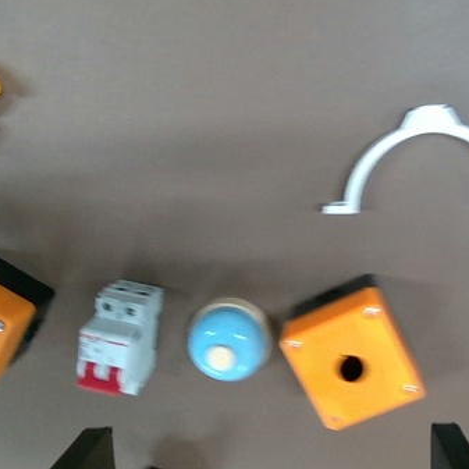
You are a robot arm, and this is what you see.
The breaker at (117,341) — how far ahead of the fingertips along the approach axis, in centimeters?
21.4 cm

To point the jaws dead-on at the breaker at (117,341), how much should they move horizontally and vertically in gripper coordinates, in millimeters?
122 mm to the left and 38 mm down

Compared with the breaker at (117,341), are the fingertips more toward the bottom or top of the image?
bottom

